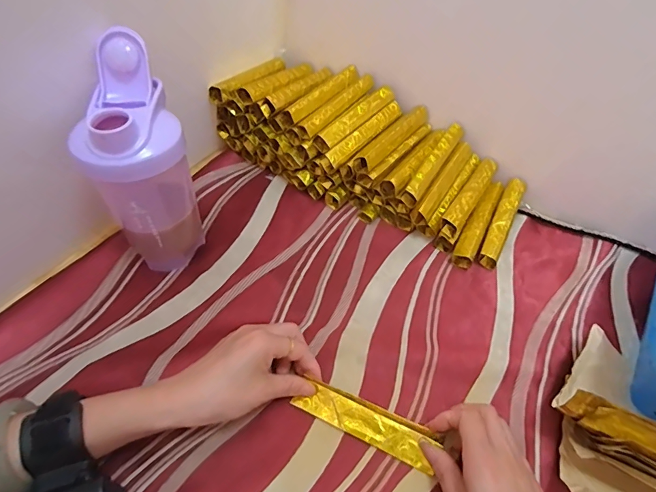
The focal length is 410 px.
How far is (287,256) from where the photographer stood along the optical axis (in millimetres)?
459

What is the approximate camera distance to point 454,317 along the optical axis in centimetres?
41.5

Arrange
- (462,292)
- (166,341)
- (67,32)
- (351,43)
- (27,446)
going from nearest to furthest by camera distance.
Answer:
(27,446)
(67,32)
(166,341)
(462,292)
(351,43)

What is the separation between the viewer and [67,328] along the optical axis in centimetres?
39.2

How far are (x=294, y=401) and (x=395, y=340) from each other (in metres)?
0.110

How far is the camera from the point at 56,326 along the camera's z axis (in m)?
0.391

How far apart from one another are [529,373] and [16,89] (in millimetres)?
491

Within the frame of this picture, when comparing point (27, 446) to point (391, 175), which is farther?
point (391, 175)

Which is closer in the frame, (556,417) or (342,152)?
(556,417)

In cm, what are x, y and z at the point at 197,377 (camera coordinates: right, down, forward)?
(-9.7, 9.8, 31.2)

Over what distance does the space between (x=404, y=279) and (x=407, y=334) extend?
2.69 inches

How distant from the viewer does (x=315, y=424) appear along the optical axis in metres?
0.345

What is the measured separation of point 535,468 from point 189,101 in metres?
0.513

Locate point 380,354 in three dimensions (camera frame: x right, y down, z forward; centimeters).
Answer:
(5.0, 10.2, 38.3)

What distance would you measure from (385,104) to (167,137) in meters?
0.274

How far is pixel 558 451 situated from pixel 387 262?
0.766ft

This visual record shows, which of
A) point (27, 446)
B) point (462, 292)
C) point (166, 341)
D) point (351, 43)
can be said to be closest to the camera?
point (27, 446)

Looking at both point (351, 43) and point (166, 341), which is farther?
point (351, 43)

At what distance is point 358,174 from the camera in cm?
47.9

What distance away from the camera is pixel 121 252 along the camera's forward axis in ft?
1.477

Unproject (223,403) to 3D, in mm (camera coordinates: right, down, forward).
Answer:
(-77, 116, 308)

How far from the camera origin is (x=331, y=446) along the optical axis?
335 millimetres

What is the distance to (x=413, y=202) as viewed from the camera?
457mm
